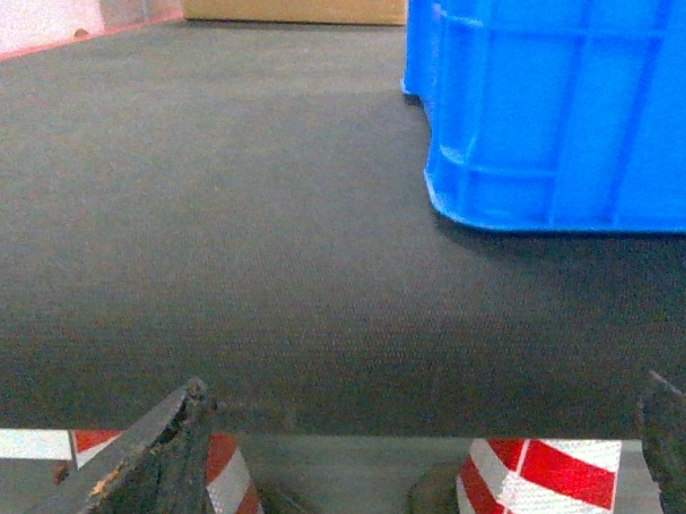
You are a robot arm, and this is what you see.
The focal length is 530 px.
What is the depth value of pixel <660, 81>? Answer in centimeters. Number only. 19.1
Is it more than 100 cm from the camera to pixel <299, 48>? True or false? false
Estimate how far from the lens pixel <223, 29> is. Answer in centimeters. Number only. 106.1
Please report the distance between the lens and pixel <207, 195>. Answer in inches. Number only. 12.0
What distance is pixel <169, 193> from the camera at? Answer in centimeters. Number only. 31.2
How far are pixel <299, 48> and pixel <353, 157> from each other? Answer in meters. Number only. 0.512
